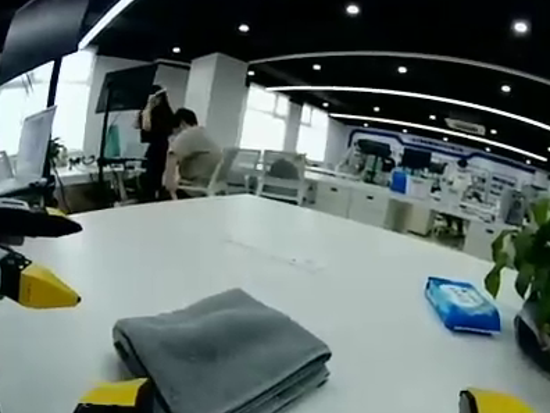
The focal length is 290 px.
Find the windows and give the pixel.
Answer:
(74, 96)

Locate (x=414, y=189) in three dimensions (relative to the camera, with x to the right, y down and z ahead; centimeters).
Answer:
(153.4, -22.4, 301.2)

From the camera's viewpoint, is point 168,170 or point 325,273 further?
point 168,170

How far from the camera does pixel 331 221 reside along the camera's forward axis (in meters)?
1.113

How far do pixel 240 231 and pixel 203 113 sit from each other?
11.880 ft

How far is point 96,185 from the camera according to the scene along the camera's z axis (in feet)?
6.532

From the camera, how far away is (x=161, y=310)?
37.1 centimetres

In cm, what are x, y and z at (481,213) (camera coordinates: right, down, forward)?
(218.3, -0.6, 259.0)

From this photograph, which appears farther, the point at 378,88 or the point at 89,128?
the point at 378,88

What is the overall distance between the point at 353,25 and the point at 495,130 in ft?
13.109

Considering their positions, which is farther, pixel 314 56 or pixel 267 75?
pixel 267 75

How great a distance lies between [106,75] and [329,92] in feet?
15.682

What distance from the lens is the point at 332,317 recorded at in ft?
1.342

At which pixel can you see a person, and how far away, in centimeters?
[185, 153], 206.3 centimeters

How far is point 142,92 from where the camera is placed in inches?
69.09

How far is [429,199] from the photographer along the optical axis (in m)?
2.970

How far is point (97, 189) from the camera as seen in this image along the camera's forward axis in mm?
1998

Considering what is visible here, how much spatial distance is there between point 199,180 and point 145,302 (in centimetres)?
186.9

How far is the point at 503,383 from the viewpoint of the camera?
0.807ft
